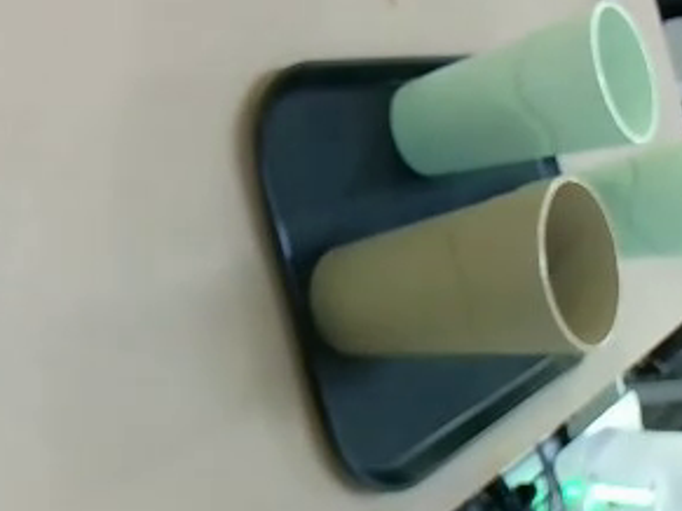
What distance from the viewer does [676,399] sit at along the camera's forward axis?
7.888 ft

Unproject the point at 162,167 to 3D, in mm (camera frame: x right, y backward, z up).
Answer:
(-91, -428, 45)

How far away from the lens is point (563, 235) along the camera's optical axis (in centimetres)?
44.2

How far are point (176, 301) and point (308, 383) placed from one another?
0.099 meters

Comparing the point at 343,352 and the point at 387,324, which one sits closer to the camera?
the point at 387,324

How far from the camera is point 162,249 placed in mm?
420

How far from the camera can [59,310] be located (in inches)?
14.66

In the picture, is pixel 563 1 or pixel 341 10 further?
pixel 563 1

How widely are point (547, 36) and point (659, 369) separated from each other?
7.250ft

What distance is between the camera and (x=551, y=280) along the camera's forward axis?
0.452 meters

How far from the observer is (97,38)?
408mm

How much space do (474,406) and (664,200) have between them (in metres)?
0.195

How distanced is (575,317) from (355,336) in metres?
0.121

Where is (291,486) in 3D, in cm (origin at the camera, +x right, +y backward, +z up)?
(-2.8, -45.6, -12.6)

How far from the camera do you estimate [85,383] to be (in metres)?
0.376

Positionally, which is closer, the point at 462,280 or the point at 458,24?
the point at 462,280

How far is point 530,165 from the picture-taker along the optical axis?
0.692 m

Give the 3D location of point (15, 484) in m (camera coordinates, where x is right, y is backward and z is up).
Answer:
(-0.141, -0.341, -0.097)

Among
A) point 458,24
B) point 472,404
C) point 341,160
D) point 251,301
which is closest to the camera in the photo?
point 251,301

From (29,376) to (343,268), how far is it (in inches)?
7.28

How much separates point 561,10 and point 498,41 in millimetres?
147

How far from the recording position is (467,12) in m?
0.666

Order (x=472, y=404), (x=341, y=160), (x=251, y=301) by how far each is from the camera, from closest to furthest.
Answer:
(x=251, y=301) < (x=341, y=160) < (x=472, y=404)
